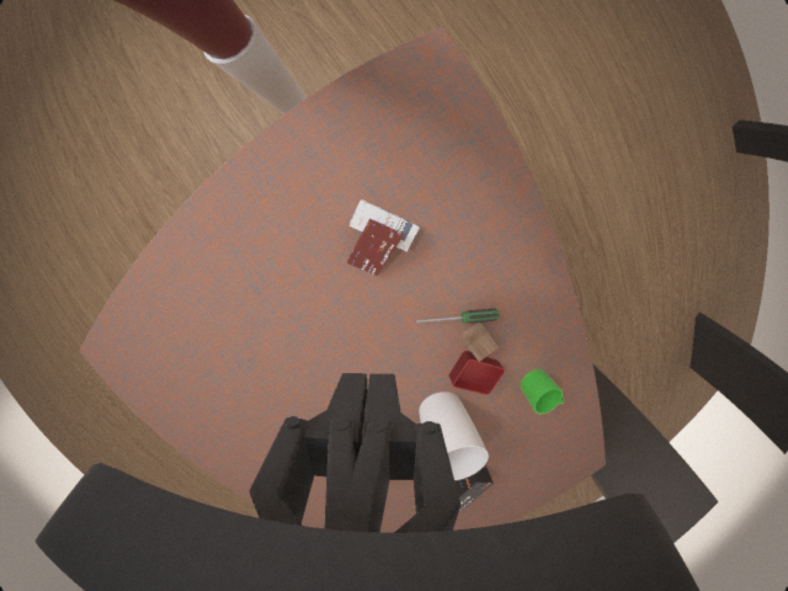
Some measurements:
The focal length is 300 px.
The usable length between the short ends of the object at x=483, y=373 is 0.087m.
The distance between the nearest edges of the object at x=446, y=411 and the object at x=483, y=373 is 0.031m.
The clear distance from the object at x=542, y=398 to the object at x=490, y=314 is 0.184m.
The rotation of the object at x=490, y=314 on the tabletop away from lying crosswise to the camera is 1°.
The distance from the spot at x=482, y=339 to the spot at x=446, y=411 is 0.155m.
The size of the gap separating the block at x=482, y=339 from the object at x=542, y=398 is 0.153m.
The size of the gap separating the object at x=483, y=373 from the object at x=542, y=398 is 0.083m.
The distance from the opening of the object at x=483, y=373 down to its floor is 0.027m.
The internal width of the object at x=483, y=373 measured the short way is 0.063m.
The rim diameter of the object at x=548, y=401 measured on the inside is 0.064m.
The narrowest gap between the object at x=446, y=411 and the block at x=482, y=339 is 0.105m.
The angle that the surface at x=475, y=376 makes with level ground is 1°.
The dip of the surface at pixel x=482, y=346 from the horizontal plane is 1°.
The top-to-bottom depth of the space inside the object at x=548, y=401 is 0.071m.
